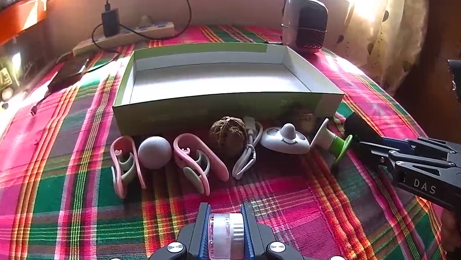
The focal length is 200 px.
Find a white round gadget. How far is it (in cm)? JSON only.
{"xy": [285, 138], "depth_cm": 15.2}
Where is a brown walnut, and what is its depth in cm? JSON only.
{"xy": [227, 134], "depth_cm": 14.2}
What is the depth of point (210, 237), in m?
0.094
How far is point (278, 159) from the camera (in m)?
0.166
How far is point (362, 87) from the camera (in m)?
0.311
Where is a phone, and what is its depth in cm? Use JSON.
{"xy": [68, 74], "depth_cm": 23.8}
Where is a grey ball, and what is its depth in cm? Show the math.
Position in the image: (155, 152)
Endpoints: (137, 152), (172, 152)
Size in pixels = 172 - 137 = 35 px
Real size: about 2.6 cm
Depth = focal length * real size / size in pixels = 200 * 2.6 / 35 = 14.9 cm
